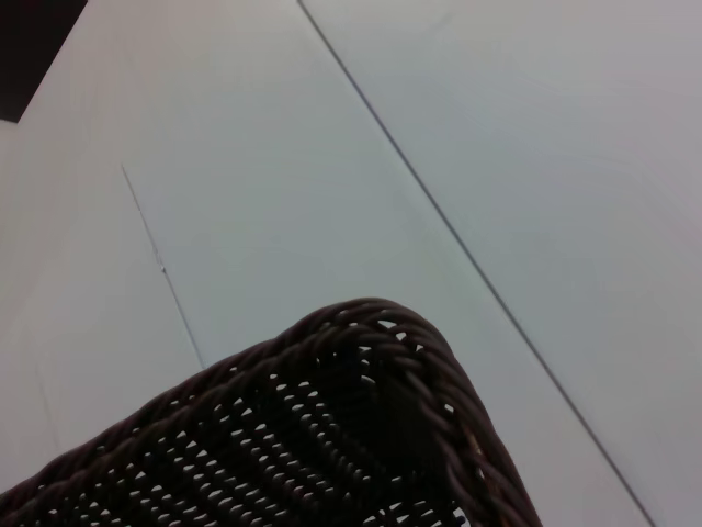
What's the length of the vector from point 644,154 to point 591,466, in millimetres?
212 mm
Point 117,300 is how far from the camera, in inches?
34.7 in
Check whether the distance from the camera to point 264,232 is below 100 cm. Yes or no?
yes
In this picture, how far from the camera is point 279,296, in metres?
0.674 m
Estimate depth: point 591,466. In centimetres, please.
44.6 cm
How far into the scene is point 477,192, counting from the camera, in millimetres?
538 mm
